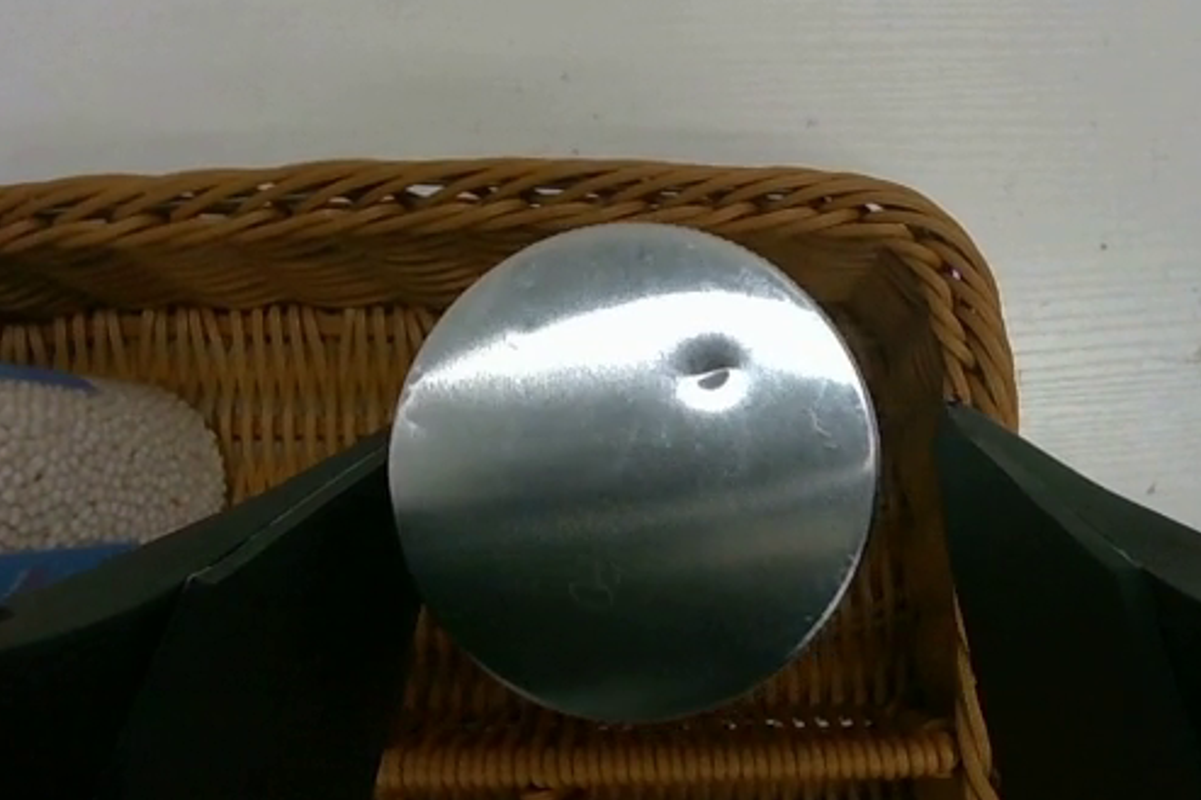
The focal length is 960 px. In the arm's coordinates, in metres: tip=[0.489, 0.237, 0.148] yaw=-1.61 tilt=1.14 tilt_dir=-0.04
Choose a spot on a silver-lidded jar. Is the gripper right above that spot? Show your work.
Silver-lidded jar: pixel (635, 470)
Going straight down, the gripper lands at: (686, 433)
Offset right in the picture ≈ -0.005 m
Offset up in the picture ≈ -0.009 m
Picture right, in the arm's axes = (cos(yaw), sin(yaw)) = (cos(-1.61), sin(-1.61)) = (-0.039, -0.999)
Picture up, in the arm's axes = (-sin(yaw), cos(yaw)) = (0.999, -0.039)
Move = offset right * picture right + offset up * picture up = -0.005 * (-0.039, -0.999) + (-0.009) * (0.999, -0.039) = (-0.009, 0.005) m
Goal = tip + move = (0.489, 0.237) + (-0.009, 0.005) = (0.480, 0.242) m
Distance to move = sqrt((-0.009)^2 + 0.005^2) = 0.010 m
Lined up (within 0.02 m)? 0.010 < 0.02, so yes
